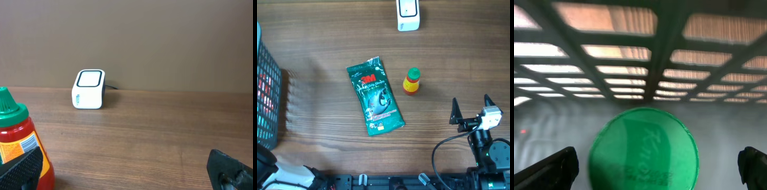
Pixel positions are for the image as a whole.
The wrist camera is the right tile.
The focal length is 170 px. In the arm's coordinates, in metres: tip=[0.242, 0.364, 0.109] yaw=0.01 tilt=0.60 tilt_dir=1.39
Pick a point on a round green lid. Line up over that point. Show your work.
Round green lid: pixel (644, 150)
Going straight down, the gripper lands at: (657, 151)
Error right in the image ≈ -0.009 m
Error up in the image ≈ 0.001 m
Image right, in the arm's axes = (cos(yaw), sin(yaw)) = (cos(0.01), sin(0.01)) = (1.000, 0.010)
Image up, in the arm's axes = (-sin(yaw), cos(yaw)) = (-0.010, 1.000)
Move = error right × image right + error up × image up = -0.009 × (1.000, 0.010) + 0.001 × (-0.010, 1.000) = (-0.009, 0.001) m
New position = tip + move = (0.242, 0.364) + (-0.009, 0.001) = (0.233, 0.365) m
Distance to move = √((-0.009)² + 0.001²) = 0.009 m
Lined up already (within 0.02 m)? 0.009 < 0.02, so yes
